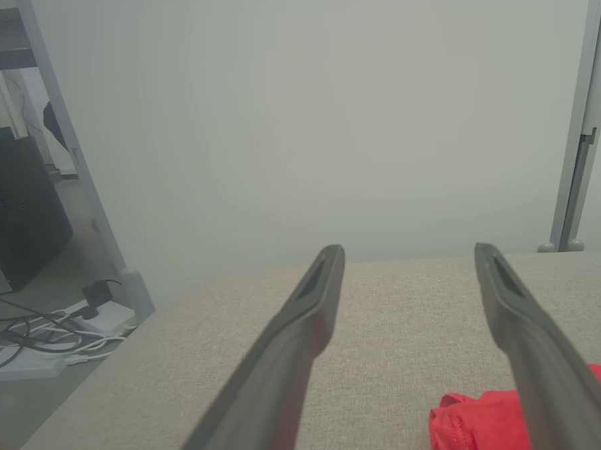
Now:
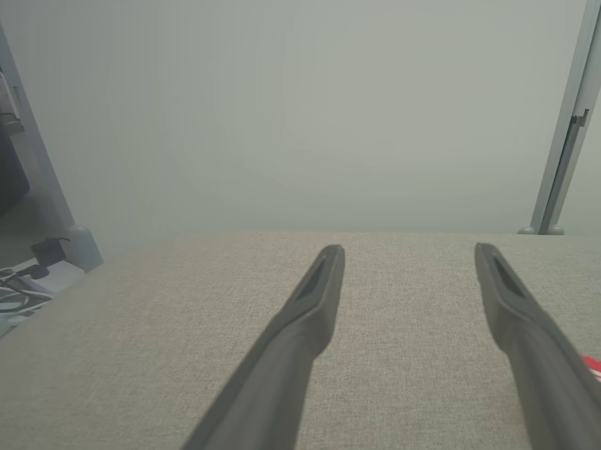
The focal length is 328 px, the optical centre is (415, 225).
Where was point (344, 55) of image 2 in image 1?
[364, 100]
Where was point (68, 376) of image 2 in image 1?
[159, 405]
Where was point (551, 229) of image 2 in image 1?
[570, 244]
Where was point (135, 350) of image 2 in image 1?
[213, 379]
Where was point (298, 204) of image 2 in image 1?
[327, 237]
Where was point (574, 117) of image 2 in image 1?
[583, 135]
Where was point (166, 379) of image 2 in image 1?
hidden
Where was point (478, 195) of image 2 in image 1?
[496, 217]
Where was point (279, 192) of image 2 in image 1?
[310, 227]
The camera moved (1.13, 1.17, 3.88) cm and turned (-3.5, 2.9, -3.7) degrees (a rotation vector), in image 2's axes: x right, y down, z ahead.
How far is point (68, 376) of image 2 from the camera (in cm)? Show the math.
Match in image 1: (159, 405)
Lens distortion: too large to triangulate
Depth ~ 20.7 cm
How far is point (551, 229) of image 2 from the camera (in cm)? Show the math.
Match in image 1: (570, 244)
Lens distortion: small
With the camera's turn undone = (570, 244) rotated by (3.5, -2.9, 3.7) degrees = (549, 233)
Shift in y = 233 - 229 = 4 px, too small to triangulate
Depth ~ 78.6 cm
